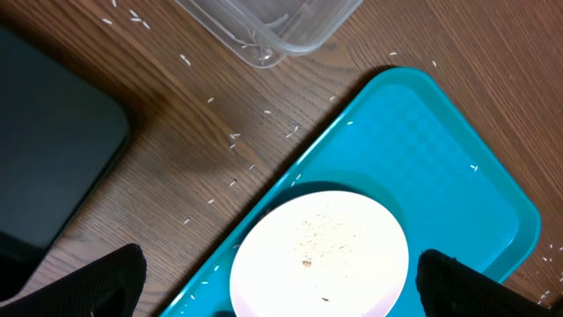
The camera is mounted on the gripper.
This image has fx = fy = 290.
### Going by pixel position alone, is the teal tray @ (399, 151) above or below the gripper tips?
above

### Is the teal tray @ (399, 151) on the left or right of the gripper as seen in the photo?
right

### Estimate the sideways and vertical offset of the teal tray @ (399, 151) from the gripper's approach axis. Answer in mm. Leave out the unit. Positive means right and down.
121, 49

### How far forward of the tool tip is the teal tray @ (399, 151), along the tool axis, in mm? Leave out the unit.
197

